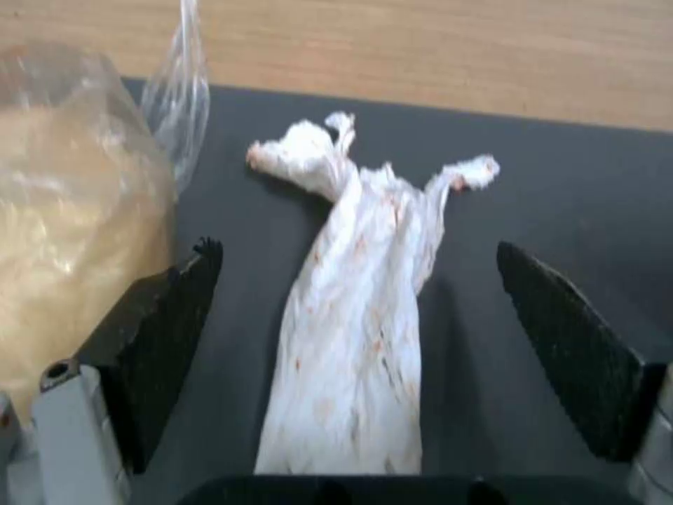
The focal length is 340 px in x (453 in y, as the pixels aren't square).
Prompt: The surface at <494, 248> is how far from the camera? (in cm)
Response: around 15.5 centimeters

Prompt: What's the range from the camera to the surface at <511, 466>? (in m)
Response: around 0.113 meters

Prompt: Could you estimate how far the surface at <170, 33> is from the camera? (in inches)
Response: around 8.2 inches

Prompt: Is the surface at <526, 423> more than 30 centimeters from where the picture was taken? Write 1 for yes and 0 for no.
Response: 0

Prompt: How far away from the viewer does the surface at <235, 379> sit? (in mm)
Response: around 116 millimeters

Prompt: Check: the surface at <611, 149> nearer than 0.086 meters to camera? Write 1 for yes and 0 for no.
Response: 0

